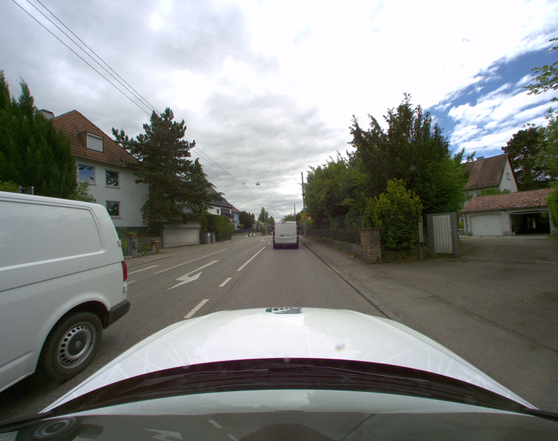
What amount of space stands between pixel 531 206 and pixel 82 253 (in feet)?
101

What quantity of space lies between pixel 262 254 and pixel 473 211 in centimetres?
2471

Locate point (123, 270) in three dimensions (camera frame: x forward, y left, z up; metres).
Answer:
(3.18, 2.22, -0.70)

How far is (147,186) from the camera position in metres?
23.0

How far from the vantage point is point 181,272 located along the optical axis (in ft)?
26.2

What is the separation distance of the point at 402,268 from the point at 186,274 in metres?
7.06

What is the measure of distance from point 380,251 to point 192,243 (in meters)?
22.2

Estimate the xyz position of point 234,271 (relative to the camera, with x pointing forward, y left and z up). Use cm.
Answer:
(760, 153, -174)

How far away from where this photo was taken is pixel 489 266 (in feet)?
21.7

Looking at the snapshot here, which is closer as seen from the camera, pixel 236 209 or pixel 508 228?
pixel 508 228

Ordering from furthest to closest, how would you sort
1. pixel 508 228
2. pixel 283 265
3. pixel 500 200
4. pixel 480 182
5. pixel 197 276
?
1. pixel 480 182
2. pixel 500 200
3. pixel 508 228
4. pixel 283 265
5. pixel 197 276

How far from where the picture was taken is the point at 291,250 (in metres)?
14.4

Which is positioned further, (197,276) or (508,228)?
(508,228)

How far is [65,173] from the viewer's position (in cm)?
1025

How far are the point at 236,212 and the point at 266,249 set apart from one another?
180ft

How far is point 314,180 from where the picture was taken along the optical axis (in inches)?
797

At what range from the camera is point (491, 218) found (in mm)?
22631

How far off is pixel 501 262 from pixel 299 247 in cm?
1085

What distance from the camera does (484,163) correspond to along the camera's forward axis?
3700 centimetres

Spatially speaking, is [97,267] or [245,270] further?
[245,270]

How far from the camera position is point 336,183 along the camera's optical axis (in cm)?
1588

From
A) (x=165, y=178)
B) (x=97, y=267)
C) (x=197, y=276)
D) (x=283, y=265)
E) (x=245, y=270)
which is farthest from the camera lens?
(x=165, y=178)

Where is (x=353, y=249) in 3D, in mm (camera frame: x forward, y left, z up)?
(9668, -3251, -1262)
